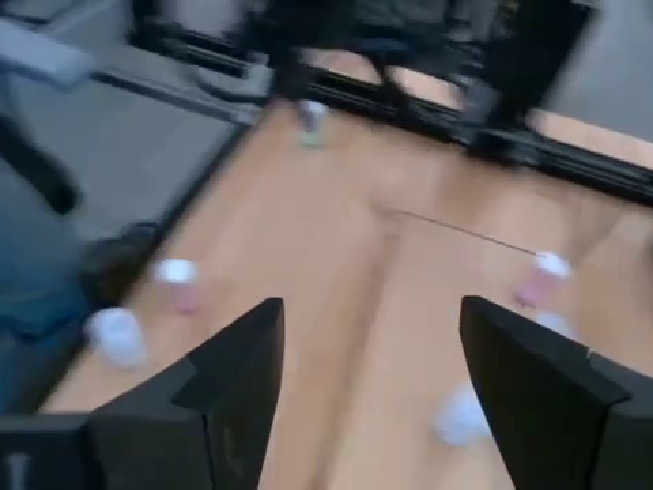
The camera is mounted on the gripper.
Depth-wise, along the approach, the pink bottle @ [553, 270] lies in front of the fingers by 28.9 centimeters.
The lateral move that lines the hand up with the pink bottle @ [553, 270] is 19.4 centimeters to the right.
